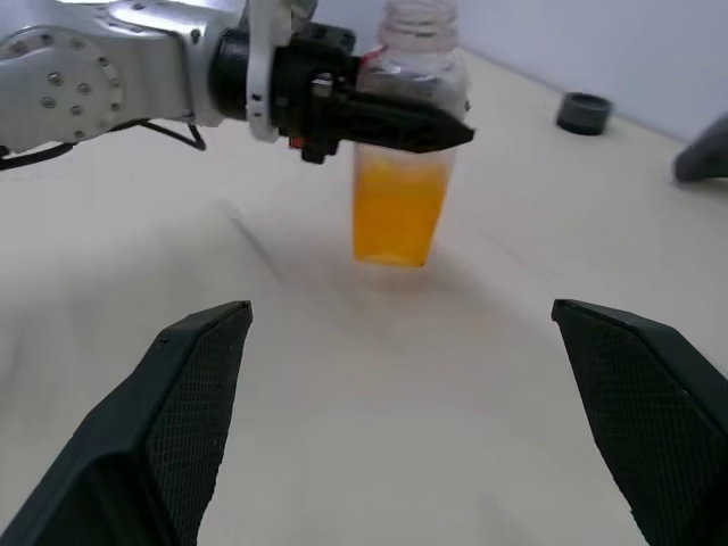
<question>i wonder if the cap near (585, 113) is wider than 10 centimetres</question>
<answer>no</answer>
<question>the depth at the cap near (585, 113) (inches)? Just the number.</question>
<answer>21.5</answer>
